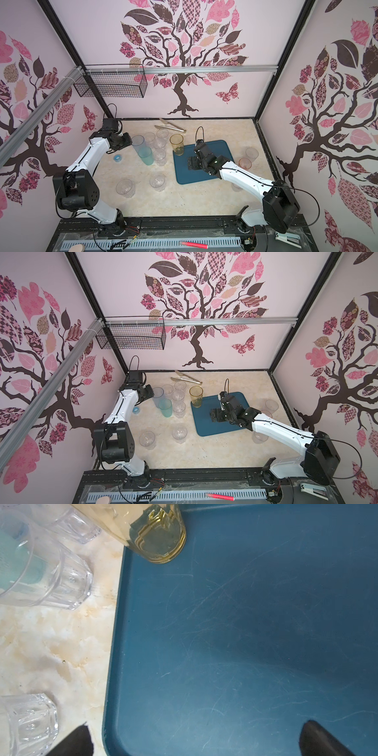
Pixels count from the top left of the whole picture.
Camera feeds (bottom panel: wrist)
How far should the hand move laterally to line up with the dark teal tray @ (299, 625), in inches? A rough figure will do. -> right: 4 in
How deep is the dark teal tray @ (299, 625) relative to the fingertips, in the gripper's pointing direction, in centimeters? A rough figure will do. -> 11 cm
